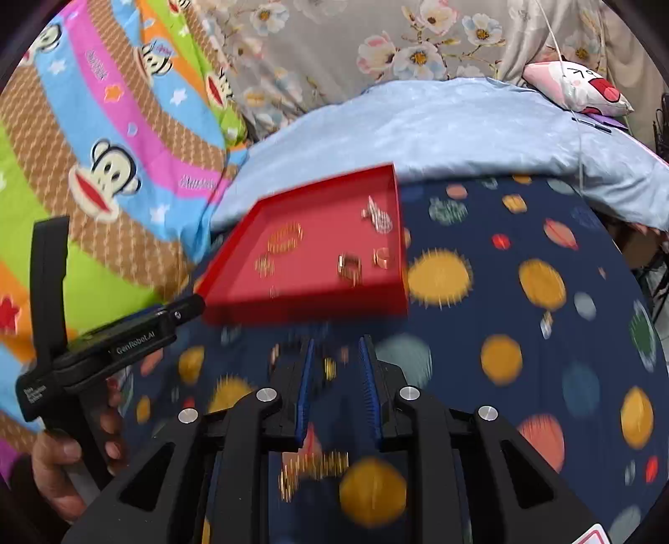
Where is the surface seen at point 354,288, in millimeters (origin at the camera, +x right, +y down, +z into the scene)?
(14, 5, 202)

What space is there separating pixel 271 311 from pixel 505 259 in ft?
0.792

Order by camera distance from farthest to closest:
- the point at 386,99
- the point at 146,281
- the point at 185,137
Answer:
the point at 386,99
the point at 185,137
the point at 146,281

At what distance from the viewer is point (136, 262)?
1.286ft

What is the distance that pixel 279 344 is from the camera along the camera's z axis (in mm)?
246

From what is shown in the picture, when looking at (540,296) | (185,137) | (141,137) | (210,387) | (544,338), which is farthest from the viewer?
(185,137)

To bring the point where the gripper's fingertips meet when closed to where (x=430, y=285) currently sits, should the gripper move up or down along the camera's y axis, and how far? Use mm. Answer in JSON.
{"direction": "up", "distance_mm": 33}

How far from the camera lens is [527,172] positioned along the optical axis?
0.299 m

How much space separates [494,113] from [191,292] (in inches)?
31.78

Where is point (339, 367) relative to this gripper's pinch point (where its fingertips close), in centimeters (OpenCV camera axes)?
(0.2, 3.5, 7.9)

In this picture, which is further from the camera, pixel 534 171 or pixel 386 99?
pixel 386 99

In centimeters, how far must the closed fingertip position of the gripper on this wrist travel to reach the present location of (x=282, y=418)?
6.2

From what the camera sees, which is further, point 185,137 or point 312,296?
point 185,137

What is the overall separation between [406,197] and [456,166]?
0.097 m

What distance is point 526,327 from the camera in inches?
6.64

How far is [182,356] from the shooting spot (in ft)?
0.924

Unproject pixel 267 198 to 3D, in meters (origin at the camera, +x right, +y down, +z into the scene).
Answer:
(-0.118, -0.143, 0.419)

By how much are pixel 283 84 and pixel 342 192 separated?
90.9 centimetres

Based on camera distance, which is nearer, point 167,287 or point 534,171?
point 534,171

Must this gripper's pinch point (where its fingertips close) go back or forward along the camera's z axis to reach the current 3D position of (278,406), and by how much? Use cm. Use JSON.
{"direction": "back", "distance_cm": 5.5}

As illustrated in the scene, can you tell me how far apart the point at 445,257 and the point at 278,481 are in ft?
0.842

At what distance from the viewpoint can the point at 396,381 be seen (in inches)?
3.43

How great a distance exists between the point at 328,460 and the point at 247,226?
1.146 feet

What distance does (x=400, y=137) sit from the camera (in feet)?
1.537

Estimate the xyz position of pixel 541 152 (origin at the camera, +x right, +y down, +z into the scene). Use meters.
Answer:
(0.338, -0.213, 0.284)

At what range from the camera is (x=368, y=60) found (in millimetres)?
766

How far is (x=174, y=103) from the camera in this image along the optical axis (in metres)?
0.569
